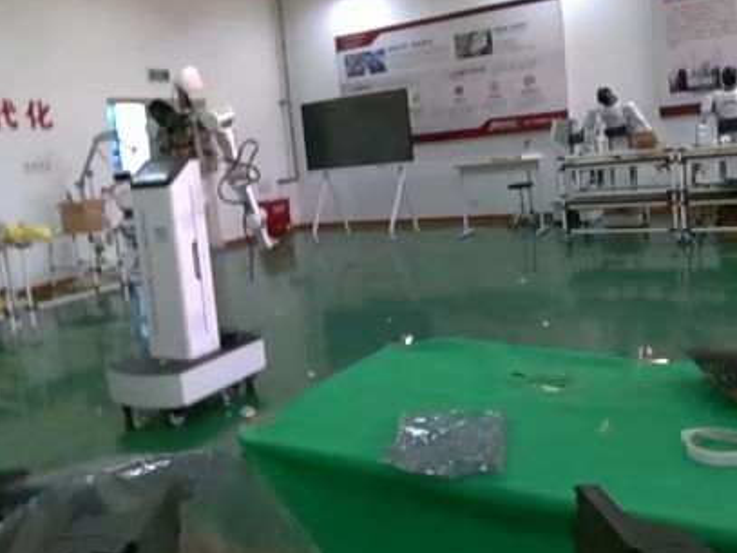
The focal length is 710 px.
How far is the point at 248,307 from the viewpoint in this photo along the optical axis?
530.4 cm

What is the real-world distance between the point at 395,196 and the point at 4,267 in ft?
14.007

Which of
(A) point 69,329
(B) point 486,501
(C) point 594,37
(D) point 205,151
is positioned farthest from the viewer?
(C) point 594,37

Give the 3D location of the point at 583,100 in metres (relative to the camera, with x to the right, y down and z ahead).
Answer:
(2.165, -1.771, 7.107)

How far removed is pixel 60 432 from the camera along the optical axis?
3257mm

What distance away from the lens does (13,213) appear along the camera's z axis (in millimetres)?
5970

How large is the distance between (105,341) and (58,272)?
1.599 metres

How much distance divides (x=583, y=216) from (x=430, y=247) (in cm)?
152.0

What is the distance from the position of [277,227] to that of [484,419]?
7.505 meters

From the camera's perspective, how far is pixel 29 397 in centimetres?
375.1

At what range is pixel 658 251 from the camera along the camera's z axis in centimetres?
572.5

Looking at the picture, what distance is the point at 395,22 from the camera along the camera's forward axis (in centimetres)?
789.7

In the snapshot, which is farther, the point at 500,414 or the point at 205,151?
the point at 205,151

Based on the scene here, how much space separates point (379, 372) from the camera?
1479 millimetres

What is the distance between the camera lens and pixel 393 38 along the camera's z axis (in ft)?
26.128

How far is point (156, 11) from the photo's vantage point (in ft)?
23.774

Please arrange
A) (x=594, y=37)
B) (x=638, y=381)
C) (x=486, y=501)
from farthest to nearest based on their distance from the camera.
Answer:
1. (x=594, y=37)
2. (x=638, y=381)
3. (x=486, y=501)

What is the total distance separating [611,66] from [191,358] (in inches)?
215.71

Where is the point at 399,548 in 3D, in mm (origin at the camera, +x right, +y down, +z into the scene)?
(43, 388, 1051)

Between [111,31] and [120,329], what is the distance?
133.71 inches

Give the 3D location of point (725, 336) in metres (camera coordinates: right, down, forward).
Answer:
(1.746, 0.288, 3.571)

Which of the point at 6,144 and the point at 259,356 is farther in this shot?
the point at 6,144

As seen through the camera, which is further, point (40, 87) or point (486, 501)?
point (40, 87)
